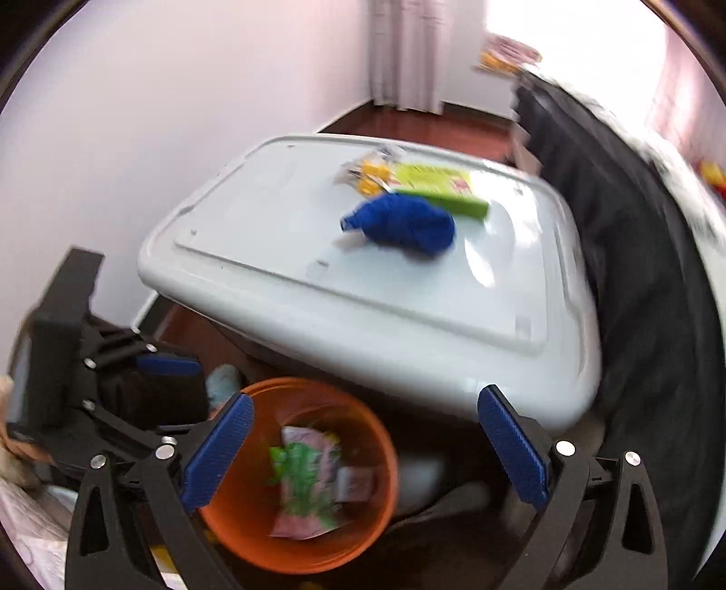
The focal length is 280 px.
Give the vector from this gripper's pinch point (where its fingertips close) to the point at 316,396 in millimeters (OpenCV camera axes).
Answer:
(-62, 67, 206)

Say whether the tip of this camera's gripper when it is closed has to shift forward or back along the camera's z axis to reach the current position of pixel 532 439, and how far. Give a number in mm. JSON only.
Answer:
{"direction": "back", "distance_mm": 59}

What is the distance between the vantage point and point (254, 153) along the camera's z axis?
487mm

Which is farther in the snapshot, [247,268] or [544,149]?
[544,149]

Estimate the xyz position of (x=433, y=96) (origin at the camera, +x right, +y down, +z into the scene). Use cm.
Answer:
(47.2, -151.8, 147.3)

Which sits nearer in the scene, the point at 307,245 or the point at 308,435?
the point at 307,245

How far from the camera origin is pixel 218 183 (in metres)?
0.418

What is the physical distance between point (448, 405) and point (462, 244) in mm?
191

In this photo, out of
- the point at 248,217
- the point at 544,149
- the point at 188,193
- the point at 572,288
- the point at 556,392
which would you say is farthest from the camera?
the point at 188,193

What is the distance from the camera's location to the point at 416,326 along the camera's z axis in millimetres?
252

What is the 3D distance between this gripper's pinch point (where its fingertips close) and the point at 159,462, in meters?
0.096

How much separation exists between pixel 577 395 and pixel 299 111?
52.31 inches

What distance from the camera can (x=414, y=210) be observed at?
27.5 centimetres

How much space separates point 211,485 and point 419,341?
20.2 cm

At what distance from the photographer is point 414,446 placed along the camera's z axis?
51.3 cm

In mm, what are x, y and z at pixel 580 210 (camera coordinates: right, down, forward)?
(363, -174, 343)

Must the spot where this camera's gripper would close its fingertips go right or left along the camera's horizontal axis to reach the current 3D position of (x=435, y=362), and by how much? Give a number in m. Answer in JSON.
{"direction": "right", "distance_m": 0.058}

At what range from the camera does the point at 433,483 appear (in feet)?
1.536

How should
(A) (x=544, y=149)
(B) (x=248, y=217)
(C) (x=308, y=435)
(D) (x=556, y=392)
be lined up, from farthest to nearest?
(A) (x=544, y=149)
(C) (x=308, y=435)
(B) (x=248, y=217)
(D) (x=556, y=392)

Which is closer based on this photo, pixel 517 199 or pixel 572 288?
pixel 572 288

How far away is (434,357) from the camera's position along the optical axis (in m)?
0.231

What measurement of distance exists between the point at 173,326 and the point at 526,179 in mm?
950

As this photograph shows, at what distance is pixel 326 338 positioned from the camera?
0.802ft

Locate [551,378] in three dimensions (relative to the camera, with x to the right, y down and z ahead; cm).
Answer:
(17.2, 6.0, 21.1)

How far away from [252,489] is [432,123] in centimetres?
203.5

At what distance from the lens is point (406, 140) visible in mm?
1323

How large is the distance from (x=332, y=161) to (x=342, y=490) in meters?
0.547
